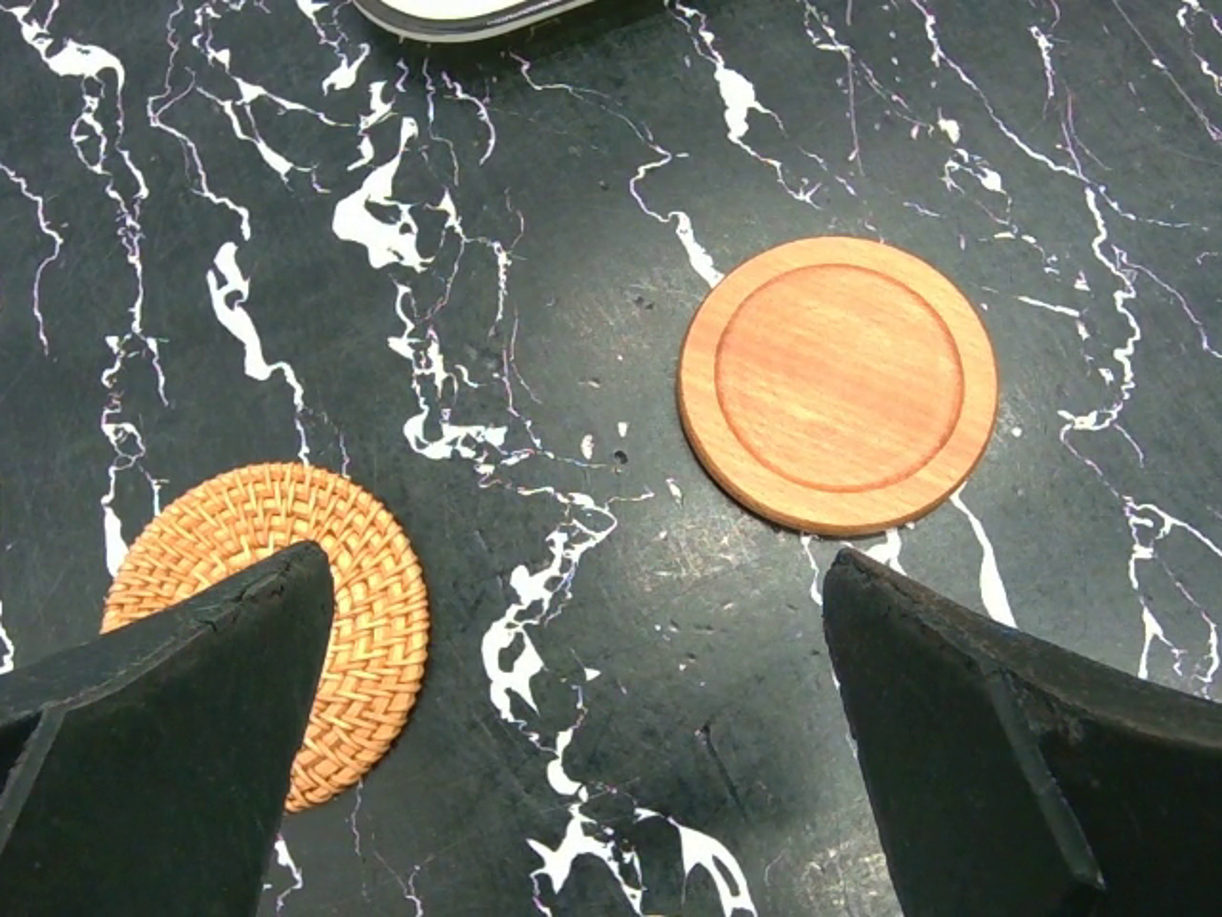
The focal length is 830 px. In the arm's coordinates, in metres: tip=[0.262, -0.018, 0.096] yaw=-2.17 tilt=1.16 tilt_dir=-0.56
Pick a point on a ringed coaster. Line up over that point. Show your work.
Ringed coaster: at (837, 377)
Spot straight below the gripper: (603, 615)
Error right in the picture ≈ 0.068 m
Error up in the picture ≈ 0.066 m
Picture right, in the arm's axes = (cos(yaw), sin(yaw)) = (cos(-2.17), sin(-2.17)) = (-0.564, -0.826)
Picture up, in the arm's axes = (-sin(yaw), cos(yaw)) = (0.826, -0.564)
Move = error right × picture right + error up × picture up = 0.068 × (-0.564, -0.826) + 0.066 × (0.826, -0.564) = (0.016, -0.093) m
Target = tip + move = (0.262, -0.018) + (0.016, -0.093) = (0.278, -0.111) m
Length of the move = √(0.016² + (-0.093)²) = 0.094 m
Lined up before the move (within 0.02 m)? 0.094 ≥ 0.02, so no
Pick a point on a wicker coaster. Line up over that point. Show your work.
Wicker coaster: at (262, 507)
Spot straight below the gripper: (603, 615)
Error right in the picture ≈ -0.100 m
Error up in the picture ≈ 0.031 m
Picture right, in the arm's axes = (cos(yaw), sin(yaw)) = (cos(-2.17), sin(-2.17)) = (-0.564, -0.826)
Picture up, in the arm's axes = (-sin(yaw), cos(yaw)) = (0.826, -0.564)
Move = error right × picture right + error up × picture up = -0.100 × (-0.564, -0.826) + 0.031 × (0.826, -0.564) = (0.082, 0.065) m
Target = tip + move = (0.262, -0.018) + (0.082, 0.065) = (0.344, 0.047) m
Length of the move = √(0.082² + 0.065²) = 0.105 m
Lined up before the move (within 0.02 m)? 0.105 ≥ 0.02, so no
